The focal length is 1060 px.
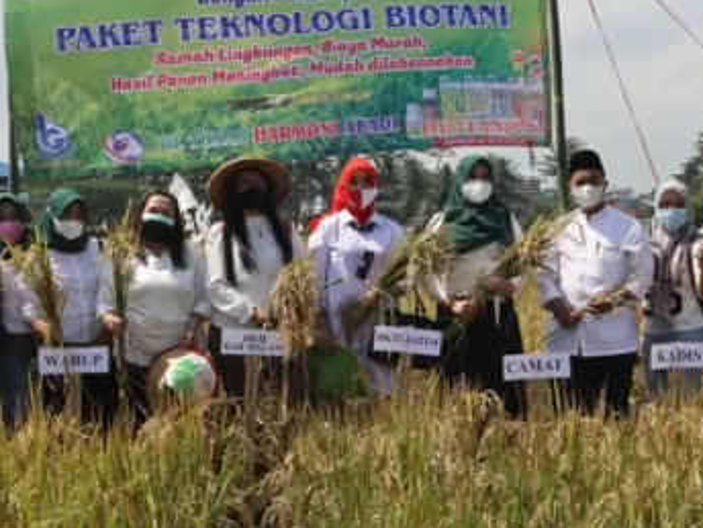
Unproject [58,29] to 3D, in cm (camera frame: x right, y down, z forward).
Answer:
(-240, -191, 876)

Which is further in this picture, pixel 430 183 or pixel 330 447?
pixel 430 183

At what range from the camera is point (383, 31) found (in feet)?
29.3

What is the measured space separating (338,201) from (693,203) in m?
2.06

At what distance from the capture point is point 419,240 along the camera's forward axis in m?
4.87

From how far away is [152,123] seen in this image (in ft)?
29.3

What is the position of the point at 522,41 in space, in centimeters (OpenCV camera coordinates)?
(144, -188, 895)

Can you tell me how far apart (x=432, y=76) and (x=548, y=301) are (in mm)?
4258

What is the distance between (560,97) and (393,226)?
166 inches

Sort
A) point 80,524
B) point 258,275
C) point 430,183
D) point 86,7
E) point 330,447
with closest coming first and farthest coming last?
point 80,524 < point 330,447 < point 258,275 < point 86,7 < point 430,183

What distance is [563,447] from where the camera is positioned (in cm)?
394

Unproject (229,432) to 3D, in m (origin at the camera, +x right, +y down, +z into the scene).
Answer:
(-0.49, 0.69, 4.36)

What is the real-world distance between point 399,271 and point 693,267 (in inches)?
58.7

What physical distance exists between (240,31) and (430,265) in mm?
4763

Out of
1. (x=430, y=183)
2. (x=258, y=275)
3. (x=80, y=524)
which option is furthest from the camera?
(x=430, y=183)

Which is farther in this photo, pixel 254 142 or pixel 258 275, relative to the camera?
pixel 254 142

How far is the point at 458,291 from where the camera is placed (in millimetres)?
5137

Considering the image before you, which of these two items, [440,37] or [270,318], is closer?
[270,318]

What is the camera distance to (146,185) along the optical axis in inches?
398

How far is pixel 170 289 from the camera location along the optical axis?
16.6 feet

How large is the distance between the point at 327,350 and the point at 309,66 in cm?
461

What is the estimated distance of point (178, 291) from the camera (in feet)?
16.7

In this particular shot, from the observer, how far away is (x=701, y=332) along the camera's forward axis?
5.24 metres
